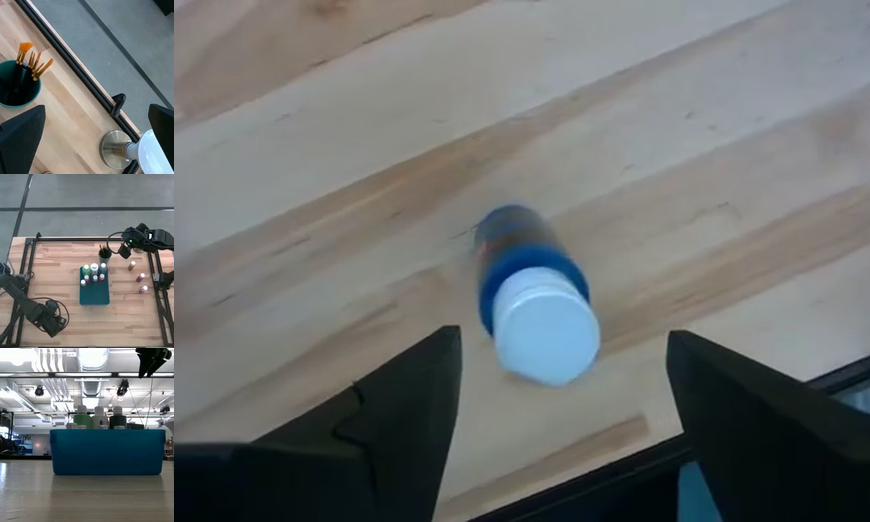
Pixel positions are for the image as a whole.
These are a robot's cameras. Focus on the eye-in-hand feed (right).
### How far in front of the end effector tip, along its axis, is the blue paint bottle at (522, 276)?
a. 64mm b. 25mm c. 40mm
b

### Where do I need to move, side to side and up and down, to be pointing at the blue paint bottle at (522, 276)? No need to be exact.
left: 10mm / up: 8mm

